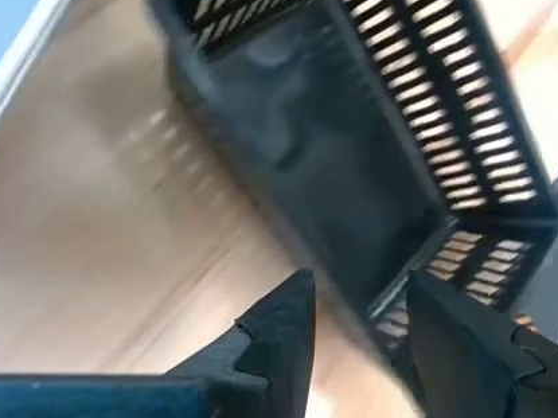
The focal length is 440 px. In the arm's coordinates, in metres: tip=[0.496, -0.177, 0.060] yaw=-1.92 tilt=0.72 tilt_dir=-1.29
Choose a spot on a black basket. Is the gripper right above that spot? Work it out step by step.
Black basket: pixel (340, 82)
Where the gripper would land: (241, 272)
Error right in the image ≈ 0.046 m
Error up in the image ≈ 0.085 m
Image right, in the arm's axes = (cos(yaw), sin(yaw)) = (cos(-1.92), sin(-1.92)) = (-0.342, -0.940)
Image up, in the arm's axes = (-sin(yaw), cos(yaw)) = (0.940, -0.342)
Move = error right * image right + error up * image up = 0.046 * (-0.342, -0.940) + 0.085 * (0.940, -0.342) = (0.064, -0.072) m
Target = tip + move = (0.496, -0.177) + (0.064, -0.072) = (0.560, -0.249) m
Distance to move = sqrt(0.064^2 + (-0.072)^2) = 0.096 m
Lined up (within 0.02 m)? 0.096 >= 0.02, so no
